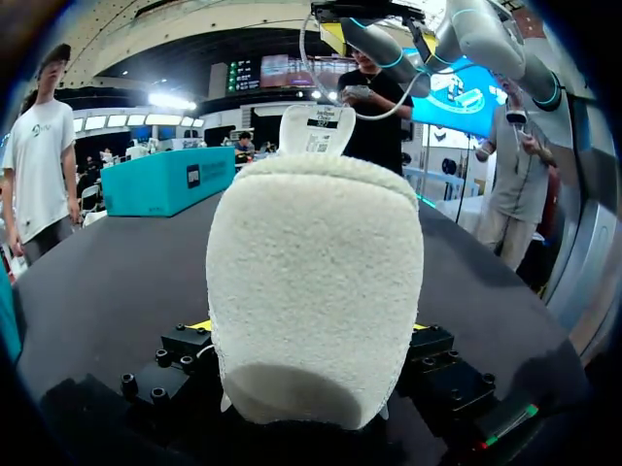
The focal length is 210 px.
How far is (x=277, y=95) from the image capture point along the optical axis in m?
4.518

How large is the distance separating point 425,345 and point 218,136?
5897 millimetres

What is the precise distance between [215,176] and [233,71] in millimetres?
6073

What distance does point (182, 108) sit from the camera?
457.5 cm

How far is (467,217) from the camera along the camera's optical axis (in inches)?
56.04

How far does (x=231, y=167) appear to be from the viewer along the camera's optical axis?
63.7 cm

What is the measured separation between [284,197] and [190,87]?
720.8 cm

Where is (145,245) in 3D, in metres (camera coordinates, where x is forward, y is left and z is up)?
(0.249, 0.258, -0.012)

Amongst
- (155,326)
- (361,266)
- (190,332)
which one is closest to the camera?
(361,266)

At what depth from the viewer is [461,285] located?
0.192 meters

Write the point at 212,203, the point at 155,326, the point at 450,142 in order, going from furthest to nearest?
the point at 450,142
the point at 212,203
the point at 155,326

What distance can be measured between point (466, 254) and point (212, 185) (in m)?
0.616

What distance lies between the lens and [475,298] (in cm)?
16.8

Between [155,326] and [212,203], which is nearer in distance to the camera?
[155,326]

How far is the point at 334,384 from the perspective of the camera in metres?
0.043

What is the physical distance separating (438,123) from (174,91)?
22.508 ft

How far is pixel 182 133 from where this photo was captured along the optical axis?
4.888m

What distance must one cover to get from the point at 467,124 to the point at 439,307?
1.565 meters

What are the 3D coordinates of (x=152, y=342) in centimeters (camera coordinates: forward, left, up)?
(11.0, 12.2, -8.2)

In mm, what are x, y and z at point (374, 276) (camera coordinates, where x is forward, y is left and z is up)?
(44, -15, -9)

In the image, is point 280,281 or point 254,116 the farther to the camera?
point 254,116

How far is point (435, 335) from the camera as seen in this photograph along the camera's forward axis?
2.53 inches

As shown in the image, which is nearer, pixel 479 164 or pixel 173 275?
pixel 173 275
